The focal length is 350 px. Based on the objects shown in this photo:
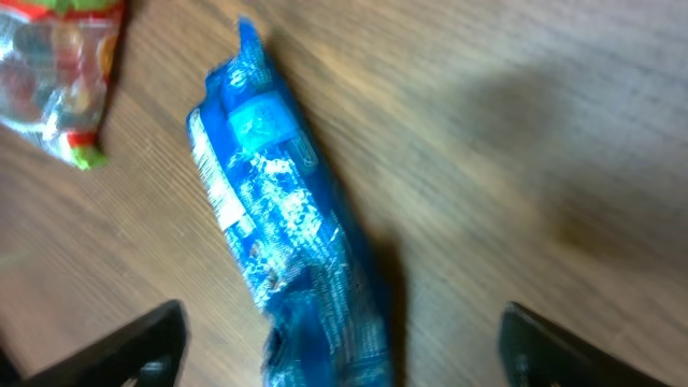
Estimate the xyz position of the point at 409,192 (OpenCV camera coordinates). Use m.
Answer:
(0.027, 0.000, 0.139)

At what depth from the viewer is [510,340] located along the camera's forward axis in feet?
0.29

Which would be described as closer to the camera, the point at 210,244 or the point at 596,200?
the point at 596,200

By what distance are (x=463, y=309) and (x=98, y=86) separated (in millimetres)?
216

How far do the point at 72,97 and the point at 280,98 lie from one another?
129 millimetres

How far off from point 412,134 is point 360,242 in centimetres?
4.7

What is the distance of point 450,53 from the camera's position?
125 millimetres

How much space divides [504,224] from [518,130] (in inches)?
1.32

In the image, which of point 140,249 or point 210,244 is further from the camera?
point 140,249

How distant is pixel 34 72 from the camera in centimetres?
17.1

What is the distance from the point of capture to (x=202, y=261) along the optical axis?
19.2cm

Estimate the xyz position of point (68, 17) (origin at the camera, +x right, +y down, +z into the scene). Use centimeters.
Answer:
(-12.8, -8.2, 16.2)

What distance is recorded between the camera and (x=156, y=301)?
21.3cm

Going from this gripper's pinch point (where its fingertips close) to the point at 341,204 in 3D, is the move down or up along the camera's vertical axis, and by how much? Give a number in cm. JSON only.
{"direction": "up", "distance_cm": 3.0}

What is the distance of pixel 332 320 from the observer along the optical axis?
122 mm

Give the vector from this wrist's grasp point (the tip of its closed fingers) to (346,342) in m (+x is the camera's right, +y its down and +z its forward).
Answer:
(0.002, 0.018, 0.028)

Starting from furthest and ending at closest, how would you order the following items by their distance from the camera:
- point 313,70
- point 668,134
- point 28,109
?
point 28,109 → point 313,70 → point 668,134

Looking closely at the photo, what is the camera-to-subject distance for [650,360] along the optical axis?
0.371 ft

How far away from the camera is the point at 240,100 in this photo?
133 millimetres

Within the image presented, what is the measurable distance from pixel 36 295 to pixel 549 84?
0.37 m

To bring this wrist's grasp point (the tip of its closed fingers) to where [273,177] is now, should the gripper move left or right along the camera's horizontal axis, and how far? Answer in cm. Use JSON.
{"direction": "left", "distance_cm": 2.5}

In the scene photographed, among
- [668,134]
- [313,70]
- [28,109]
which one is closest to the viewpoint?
[668,134]

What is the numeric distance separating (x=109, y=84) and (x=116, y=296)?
0.14m

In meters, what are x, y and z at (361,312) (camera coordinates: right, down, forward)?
(0.008, 0.044, 0.128)

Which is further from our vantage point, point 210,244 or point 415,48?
point 210,244

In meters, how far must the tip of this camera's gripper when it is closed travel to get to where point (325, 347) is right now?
0.03

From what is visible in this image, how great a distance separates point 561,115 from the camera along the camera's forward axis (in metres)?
0.11
